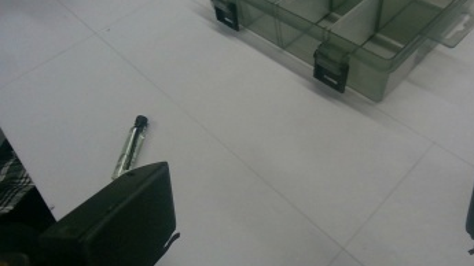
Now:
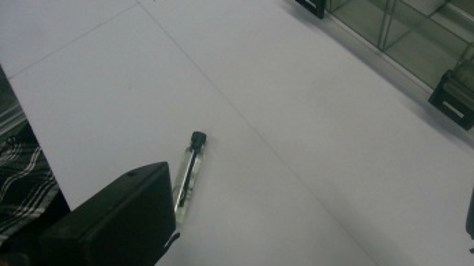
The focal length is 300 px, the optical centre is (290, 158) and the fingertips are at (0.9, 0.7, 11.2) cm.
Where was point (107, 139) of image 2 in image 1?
[68, 131]
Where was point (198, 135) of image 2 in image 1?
[140, 117]
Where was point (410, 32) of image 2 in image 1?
[302, 34]
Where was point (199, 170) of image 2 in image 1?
[142, 144]
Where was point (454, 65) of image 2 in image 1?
[318, 45]
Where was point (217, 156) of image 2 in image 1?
[157, 134]
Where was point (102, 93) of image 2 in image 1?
[65, 100]
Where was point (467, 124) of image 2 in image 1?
[341, 88]
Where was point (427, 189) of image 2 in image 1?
[315, 137]
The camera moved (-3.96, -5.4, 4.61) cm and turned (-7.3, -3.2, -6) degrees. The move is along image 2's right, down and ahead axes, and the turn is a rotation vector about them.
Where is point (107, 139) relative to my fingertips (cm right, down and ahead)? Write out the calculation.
Same point in image 1: (68, 131)
Lens distortion: small
Corrected for the turn = (68, 131) rotated by (7.3, 3.2, 6) degrees = (94, 72)
Shift in y = 72 − 139 = -67 px
Pixels from centre = 72 − 158 = -86 px
Depth = (focal length × move down − pixels from centre × move ahead) / shift = (300 × (-5.4) − (-86) × 4.61) / (-67) = (-1620 − (-396.46)) / (-67) = -1223.54 / (-67) = 18.3 cm
Right of the camera = (x − centre x) × depth / focal length = (107 − 290) × 18.3 / 300 = -11.2 cm
Down from the camera = (y − centre y) × depth / focal length = (139 − 158) × 18.3 / 300 = -1.2 cm
Offset = (right, down, depth) − fingertips = (-11.2, -1.2, 18.3) − (0.9, 0.7, 11.2) = (-12.1, -1.9, 7.1) cm
Between the fingers? no
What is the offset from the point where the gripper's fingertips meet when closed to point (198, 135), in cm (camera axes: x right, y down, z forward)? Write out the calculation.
Same point in image 1: (140, 117)
Lens distortion: small
Corrected for the turn = (140, 117) rotated by (7.3, 3.2, 6) degrees = (163, 64)
Shift in y = 64 − 135 = -71 px
Pixels from centre = 64 − 158 = -94 px
Depth = (focal length × move down − pixels from centre × move ahead) / shift = (300 × (-5.4) − (-94) × 4.61) / (-71) = (-1620 − (-433.34)) / (-71) = -1186.66 / (-71) = 16.7 cm
Right of the camera = (x − centre x) × depth / focal length = (198 − 290) × 16.7 / 300 = -5.1 cm
Down from the camera = (y − centre y) × depth / focal length = (135 − 158) × 16.7 / 300 = -1.3 cm
Offset = (right, down, depth) − fingertips = (-5.1, -1.3, 16.7) − (0.9, 0.7, 11.2) = (-6.0, -2.0, 5.5) cm
Between the fingers? no
